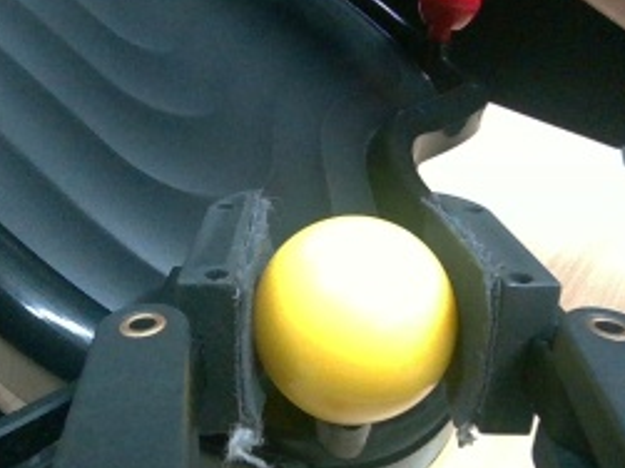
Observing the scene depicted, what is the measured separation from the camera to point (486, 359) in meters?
0.080

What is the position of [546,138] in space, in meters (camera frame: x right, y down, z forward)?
(0.220, -0.091, 0.512)

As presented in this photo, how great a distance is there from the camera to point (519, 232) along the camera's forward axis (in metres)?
0.367

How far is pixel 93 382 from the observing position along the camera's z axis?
62mm

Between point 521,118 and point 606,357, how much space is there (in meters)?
0.530

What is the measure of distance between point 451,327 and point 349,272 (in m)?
0.019

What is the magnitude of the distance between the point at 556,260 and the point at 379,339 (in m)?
0.305

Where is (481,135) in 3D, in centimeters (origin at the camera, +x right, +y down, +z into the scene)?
(15.3, -9.0, 49.4)

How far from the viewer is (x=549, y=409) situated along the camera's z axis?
0.074 meters

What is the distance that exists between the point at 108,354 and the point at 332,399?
3.4cm

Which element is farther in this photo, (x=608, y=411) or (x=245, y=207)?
(x=245, y=207)

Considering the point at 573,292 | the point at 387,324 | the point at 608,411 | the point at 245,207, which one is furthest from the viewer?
the point at 573,292

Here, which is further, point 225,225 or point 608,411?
point 225,225

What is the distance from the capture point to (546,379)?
2.99 inches

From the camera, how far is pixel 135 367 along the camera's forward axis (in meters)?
0.064

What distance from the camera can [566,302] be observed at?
0.313 meters

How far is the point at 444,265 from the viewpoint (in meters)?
0.096

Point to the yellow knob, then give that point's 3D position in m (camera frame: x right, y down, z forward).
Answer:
[354, 317], at (0.006, 0.012, 0.082)
